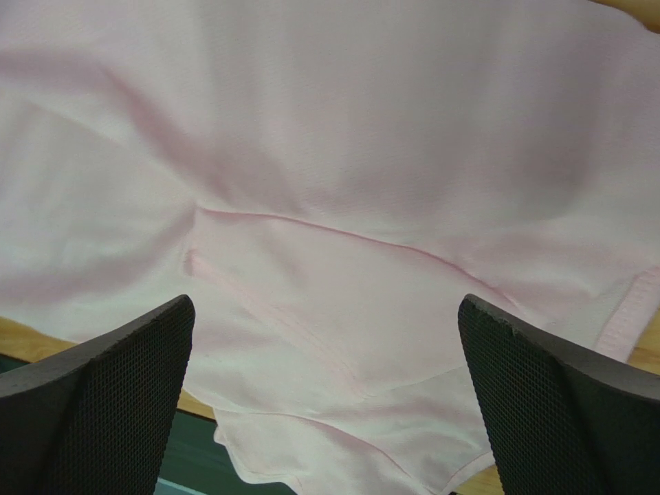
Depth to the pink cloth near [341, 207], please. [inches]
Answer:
8.8 inches.
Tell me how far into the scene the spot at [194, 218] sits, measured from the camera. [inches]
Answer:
10.2 inches.
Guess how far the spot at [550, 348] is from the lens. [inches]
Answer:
3.7 inches.
